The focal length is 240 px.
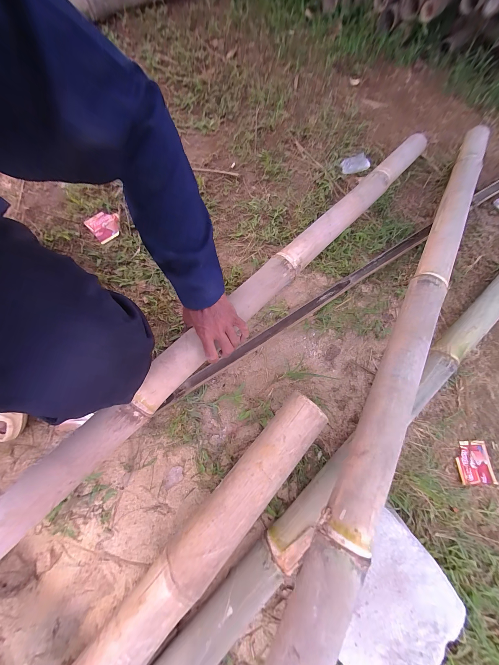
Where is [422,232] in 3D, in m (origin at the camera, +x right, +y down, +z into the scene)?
(0.483, -0.280, 0.677)

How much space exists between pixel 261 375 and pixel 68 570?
0.503 metres

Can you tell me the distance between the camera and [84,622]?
42.5cm

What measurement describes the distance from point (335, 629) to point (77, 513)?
466 millimetres

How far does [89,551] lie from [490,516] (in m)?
0.805

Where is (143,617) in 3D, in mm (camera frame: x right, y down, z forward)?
(-159, 427, 362)

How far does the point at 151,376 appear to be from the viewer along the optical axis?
39.7 centimetres

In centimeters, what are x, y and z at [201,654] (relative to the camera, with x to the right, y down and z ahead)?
(-7.2, 48.8, 36.7)

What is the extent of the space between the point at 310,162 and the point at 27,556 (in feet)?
3.852

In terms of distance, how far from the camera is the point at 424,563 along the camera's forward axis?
39.9 cm

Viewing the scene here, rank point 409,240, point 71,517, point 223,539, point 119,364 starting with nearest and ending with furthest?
1. point 119,364
2. point 223,539
3. point 71,517
4. point 409,240

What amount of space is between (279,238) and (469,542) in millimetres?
813

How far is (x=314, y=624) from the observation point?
0.275 meters

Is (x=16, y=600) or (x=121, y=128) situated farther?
(x=16, y=600)

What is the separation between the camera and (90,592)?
436mm

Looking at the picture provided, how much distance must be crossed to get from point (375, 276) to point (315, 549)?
629mm

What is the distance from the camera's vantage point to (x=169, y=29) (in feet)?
3.064

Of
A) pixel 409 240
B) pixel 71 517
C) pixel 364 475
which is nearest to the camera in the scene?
pixel 364 475

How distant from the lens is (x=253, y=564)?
0.410m

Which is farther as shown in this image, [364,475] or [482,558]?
[482,558]

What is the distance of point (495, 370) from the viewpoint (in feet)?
2.015

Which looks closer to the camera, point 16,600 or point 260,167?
point 16,600

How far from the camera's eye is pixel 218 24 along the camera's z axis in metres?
0.971
